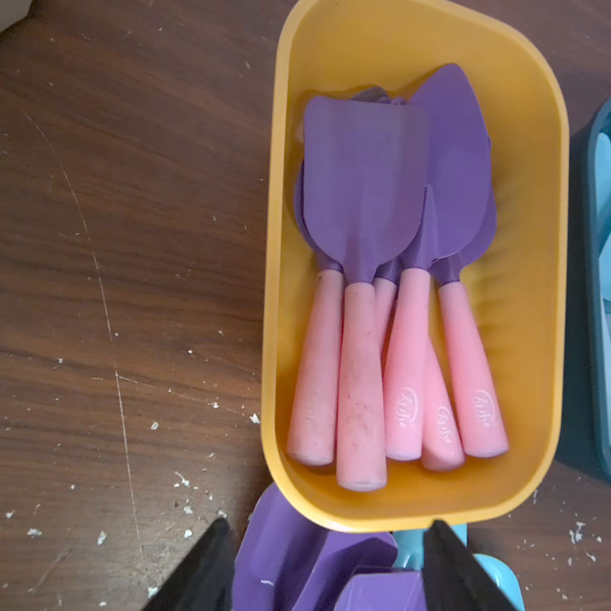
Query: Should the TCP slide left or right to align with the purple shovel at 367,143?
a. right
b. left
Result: a. right
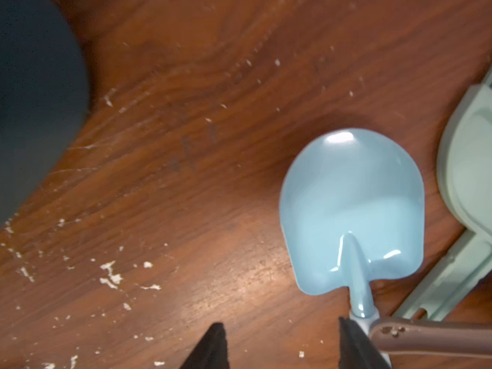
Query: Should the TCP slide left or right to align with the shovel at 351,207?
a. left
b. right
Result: b. right
